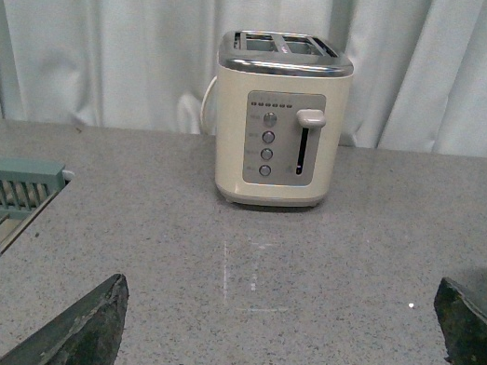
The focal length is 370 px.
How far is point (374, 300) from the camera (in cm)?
36.6
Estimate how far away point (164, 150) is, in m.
0.639
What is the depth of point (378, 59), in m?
0.609
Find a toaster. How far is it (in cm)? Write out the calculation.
Pixel: (284, 83)
Edges: (217, 115), (341, 123)
Span in the image = √((341 − 217)² + (123 − 115)²) = 124 px
True span ≈ 14.4 cm
Distance = focal length × true span / span in the image = 370 × 14.4 / 124 = 43.0 cm
